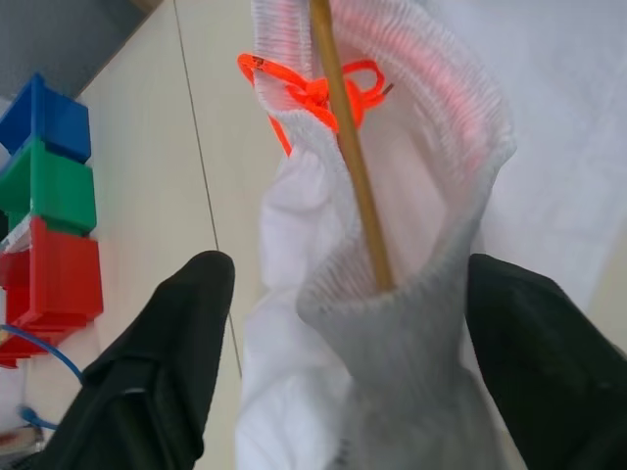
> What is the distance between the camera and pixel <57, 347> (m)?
0.477m or so.
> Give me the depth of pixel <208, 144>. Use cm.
Maybe 38.6cm.
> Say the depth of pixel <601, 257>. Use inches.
It's about 7.0in away.
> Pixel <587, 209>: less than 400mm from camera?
yes
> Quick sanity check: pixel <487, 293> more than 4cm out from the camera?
yes
